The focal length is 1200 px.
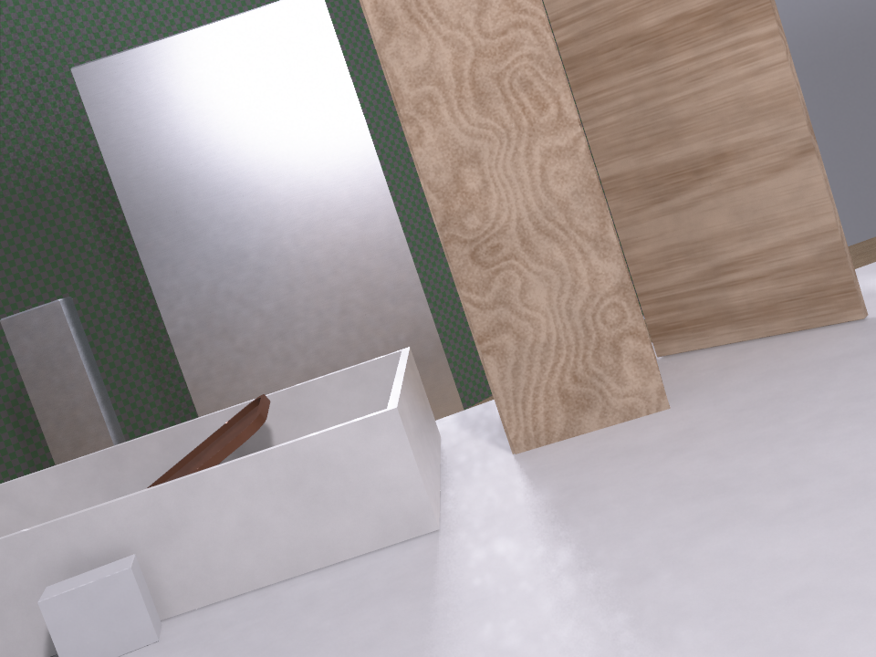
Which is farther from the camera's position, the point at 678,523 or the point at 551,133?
the point at 551,133

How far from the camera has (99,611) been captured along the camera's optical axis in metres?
1.04

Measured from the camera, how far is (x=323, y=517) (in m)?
1.10

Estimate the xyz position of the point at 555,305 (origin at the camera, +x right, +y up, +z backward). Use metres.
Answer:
(0.123, 0.024, -1.253)

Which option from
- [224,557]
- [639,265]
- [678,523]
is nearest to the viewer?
[678,523]

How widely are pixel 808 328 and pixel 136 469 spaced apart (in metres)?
0.83

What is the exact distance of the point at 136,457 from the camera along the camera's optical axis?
4.890 feet

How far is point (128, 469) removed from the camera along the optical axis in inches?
58.75

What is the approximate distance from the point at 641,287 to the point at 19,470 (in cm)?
307.1

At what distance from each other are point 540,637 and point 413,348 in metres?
2.51

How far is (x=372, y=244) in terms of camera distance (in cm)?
324.4

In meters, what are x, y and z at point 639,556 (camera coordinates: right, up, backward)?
(0.146, -0.165, -0.865)

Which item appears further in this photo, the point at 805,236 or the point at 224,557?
the point at 805,236

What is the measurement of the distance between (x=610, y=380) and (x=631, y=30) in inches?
17.27

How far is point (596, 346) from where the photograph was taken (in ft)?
4.12

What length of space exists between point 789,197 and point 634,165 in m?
0.20

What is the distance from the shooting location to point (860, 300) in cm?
135.0

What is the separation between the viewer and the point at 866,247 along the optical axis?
5986 millimetres

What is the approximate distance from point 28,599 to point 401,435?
0.38 m

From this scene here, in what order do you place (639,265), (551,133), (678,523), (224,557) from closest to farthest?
(678,523) < (224,557) < (551,133) < (639,265)

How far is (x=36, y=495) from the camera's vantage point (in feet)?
4.91

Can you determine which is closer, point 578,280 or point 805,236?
point 578,280

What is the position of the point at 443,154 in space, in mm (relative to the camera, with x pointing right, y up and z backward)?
(5, 181, -1243)
